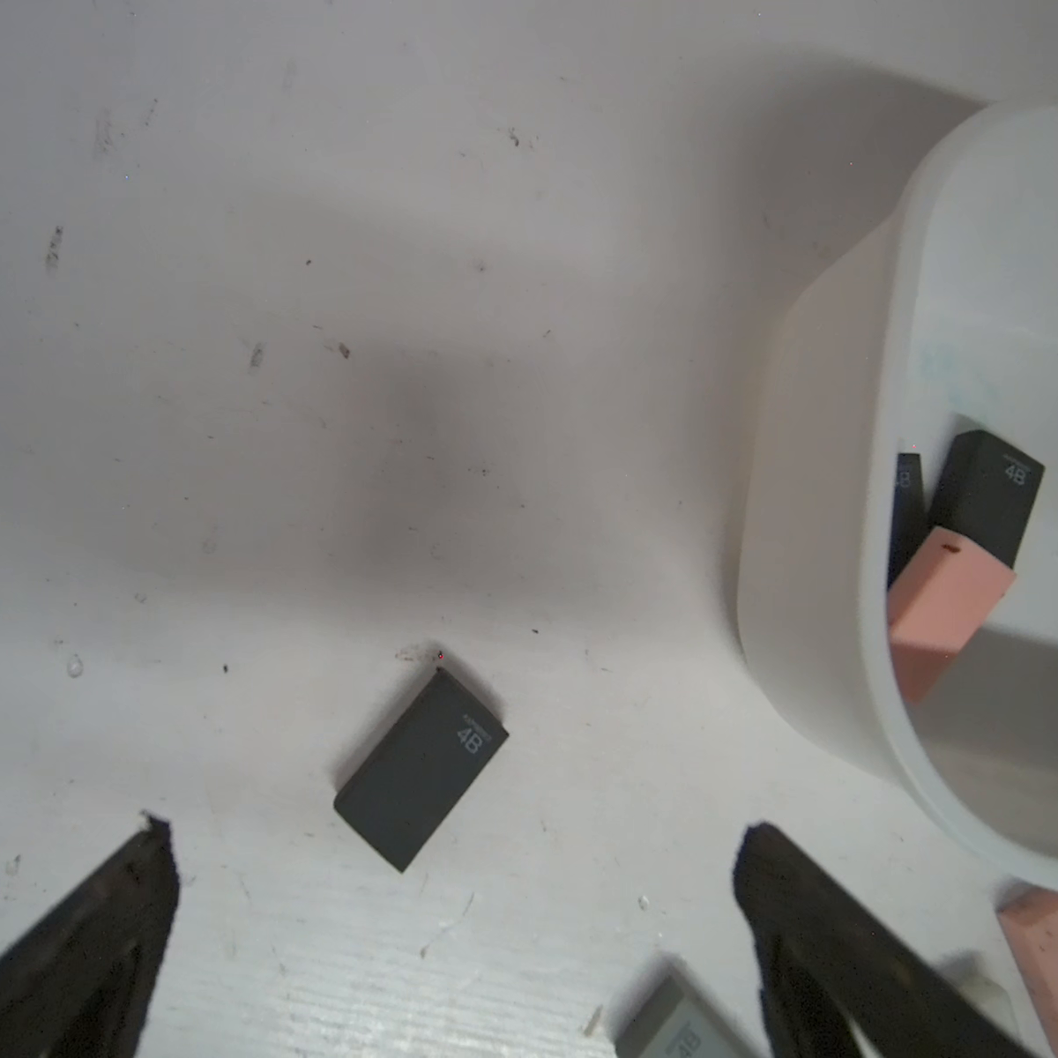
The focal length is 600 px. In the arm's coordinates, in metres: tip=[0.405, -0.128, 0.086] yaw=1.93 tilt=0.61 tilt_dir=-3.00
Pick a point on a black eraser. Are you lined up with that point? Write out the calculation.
Black eraser: pixel (420, 771)
Where the gripper would land if lowered straight down: (412, 751)
Offset right in the image ≈ 0.002 m
Offset up in the image ≈ -0.005 m
Image right, in the arm's axes = (cos(yaw), sin(yaw)) = (cos(1.93), sin(1.93)) = (-0.352, 0.936)
Image up, in the arm's axes = (-sin(yaw), cos(yaw)) = (-0.936, -0.352)
Move = offset right * image right + offset up * image up = 0.002 * (-0.352, 0.936) + (-0.005) * (-0.936, -0.352) = (0.004, 0.004) m
Target = tip + move = (0.405, -0.128) + (0.004, 0.004) = (0.409, -0.124) m
Distance to move = sqrt(0.004^2 + 0.004^2) = 0.006 m
Lined up (within 0.02 m)? 0.006 < 0.02, so yes
